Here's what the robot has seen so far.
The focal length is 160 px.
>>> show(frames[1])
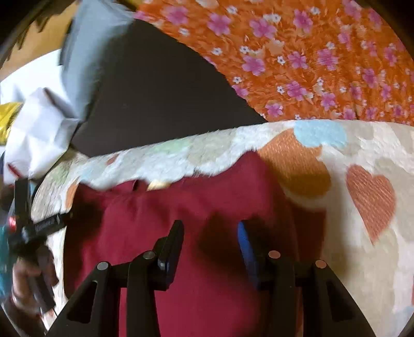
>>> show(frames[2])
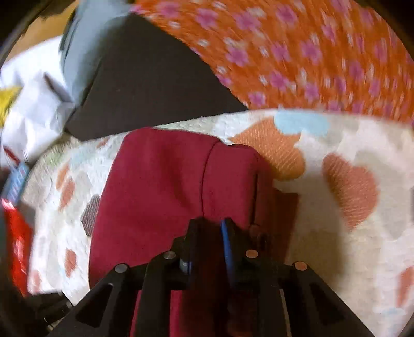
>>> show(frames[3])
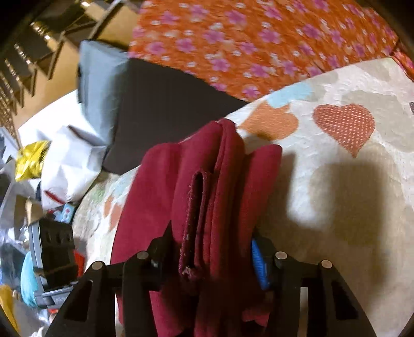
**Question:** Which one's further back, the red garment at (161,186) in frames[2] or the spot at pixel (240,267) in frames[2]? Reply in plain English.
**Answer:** Comparing how far the red garment at (161,186) in frames[2] and the spot at pixel (240,267) in frames[2] are from the camera, the farther is the red garment at (161,186) in frames[2].

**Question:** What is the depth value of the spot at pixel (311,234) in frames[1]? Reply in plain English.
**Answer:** From where the picture was taken, the spot at pixel (311,234) in frames[1] is about 131 millimetres away.

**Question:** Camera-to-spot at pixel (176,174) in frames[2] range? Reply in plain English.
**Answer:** Along the camera's viewing axis, the spot at pixel (176,174) in frames[2] is 139 millimetres out.

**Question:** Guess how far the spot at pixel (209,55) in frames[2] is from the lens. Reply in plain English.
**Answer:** By my estimate, the spot at pixel (209,55) in frames[2] is 179 millimetres from the camera.

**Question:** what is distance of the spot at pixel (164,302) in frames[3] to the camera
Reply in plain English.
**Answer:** Along the camera's viewing axis, the spot at pixel (164,302) in frames[3] is 78 millimetres out.

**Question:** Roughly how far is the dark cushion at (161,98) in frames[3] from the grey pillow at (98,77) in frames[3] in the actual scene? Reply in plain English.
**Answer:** Measured point to point, the dark cushion at (161,98) in frames[3] and the grey pillow at (98,77) in frames[3] are 221 millimetres apart.

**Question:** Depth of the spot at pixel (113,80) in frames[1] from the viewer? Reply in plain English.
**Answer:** Seen from the camera, the spot at pixel (113,80) in frames[1] lies at a depth of 224 millimetres.

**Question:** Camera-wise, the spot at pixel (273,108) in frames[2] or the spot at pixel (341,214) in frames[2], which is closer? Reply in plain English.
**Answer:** Of the spot at pixel (273,108) in frames[2] and the spot at pixel (341,214) in frames[2], the shallower in depth is the spot at pixel (341,214) in frames[2].

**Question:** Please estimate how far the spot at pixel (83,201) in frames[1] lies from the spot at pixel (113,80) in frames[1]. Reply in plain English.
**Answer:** The Euclidean distance from the spot at pixel (83,201) in frames[1] to the spot at pixel (113,80) in frames[1] measures 235 millimetres.

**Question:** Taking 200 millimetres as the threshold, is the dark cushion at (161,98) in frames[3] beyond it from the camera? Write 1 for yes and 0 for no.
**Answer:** 1

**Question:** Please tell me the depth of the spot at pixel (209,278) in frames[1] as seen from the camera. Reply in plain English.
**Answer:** The spot at pixel (209,278) in frames[1] lies at roughly 116 millimetres from the camera.

